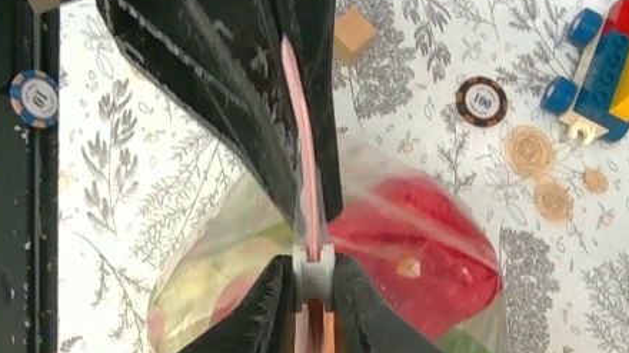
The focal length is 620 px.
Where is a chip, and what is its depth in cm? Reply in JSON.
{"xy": [482, 105], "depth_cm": 46.1}
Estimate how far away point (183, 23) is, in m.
0.16
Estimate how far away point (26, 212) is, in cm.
40.1
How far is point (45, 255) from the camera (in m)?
0.40
